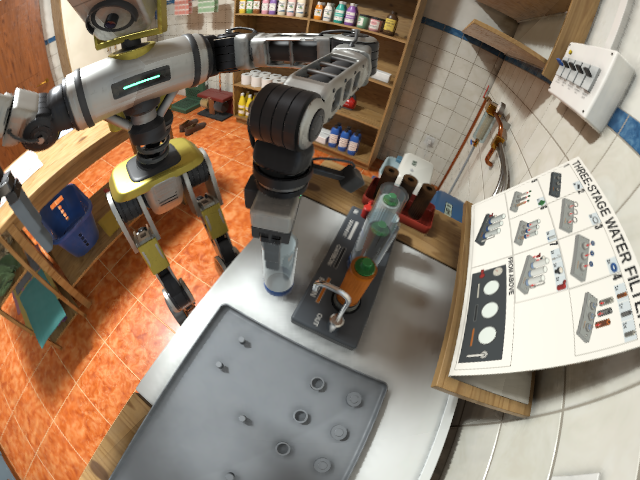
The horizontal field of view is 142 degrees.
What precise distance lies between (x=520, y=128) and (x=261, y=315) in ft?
3.89

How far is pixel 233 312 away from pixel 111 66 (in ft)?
1.71

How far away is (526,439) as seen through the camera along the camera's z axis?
238mm

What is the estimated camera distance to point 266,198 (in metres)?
0.28

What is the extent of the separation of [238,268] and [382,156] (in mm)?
2176

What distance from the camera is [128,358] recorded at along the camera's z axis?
1004 mm

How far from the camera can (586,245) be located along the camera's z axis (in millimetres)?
237

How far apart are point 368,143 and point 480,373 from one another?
2.34 m

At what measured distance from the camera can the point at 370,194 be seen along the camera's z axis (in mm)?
714

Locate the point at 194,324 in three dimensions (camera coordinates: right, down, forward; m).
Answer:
(-0.235, 0.158, 0.427)

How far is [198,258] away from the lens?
4.764 ft

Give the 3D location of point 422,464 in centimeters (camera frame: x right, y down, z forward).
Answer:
(18.5, 40.6, 31.6)

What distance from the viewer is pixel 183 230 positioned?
1.55 meters

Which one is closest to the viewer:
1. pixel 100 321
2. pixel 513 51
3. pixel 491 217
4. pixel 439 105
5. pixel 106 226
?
pixel 491 217

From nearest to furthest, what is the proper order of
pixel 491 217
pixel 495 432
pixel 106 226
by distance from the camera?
pixel 495 432
pixel 491 217
pixel 106 226

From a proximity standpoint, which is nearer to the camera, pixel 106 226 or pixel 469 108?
pixel 106 226

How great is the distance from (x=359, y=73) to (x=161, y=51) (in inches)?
14.67

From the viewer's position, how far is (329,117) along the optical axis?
272mm

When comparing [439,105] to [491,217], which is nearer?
[491,217]

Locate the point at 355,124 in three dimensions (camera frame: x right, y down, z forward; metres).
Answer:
(0.332, -1.080, 2.240)

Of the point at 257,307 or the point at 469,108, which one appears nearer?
the point at 257,307

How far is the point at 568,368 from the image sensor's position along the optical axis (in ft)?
0.80

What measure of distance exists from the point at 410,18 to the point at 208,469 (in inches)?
96.17
